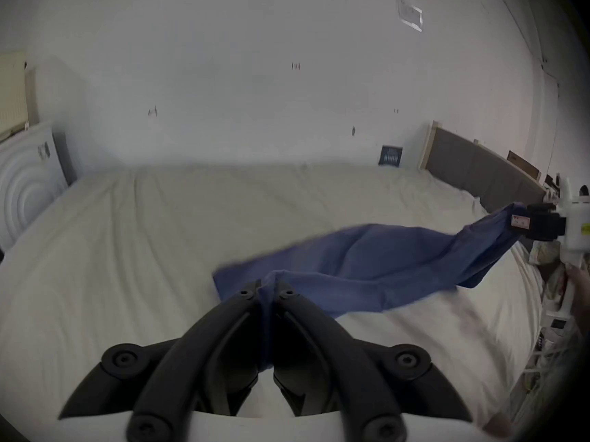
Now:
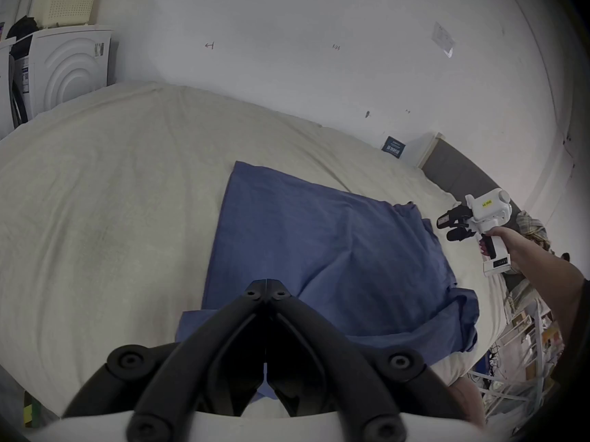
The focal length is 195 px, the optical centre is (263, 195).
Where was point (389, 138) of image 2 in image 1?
[384, 147]
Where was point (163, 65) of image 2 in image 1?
[113, 147]
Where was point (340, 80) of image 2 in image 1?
[312, 103]
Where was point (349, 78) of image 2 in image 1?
[321, 98]
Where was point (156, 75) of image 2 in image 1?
[111, 159]
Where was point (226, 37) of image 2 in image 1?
[165, 96]
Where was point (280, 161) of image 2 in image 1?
hidden
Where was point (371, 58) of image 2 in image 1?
[340, 65]
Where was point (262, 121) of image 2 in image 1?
[230, 203]
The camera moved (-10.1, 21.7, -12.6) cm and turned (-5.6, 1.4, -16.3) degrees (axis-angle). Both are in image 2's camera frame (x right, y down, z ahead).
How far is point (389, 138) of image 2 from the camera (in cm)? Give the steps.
Same point in image 1: (384, 147)
Lens distortion: too large to triangulate
Depth ≈ 108.1 cm
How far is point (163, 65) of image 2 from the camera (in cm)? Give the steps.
Same point in image 1: (113, 147)
Lens distortion: too large to triangulate
Depth ≈ 85.6 cm
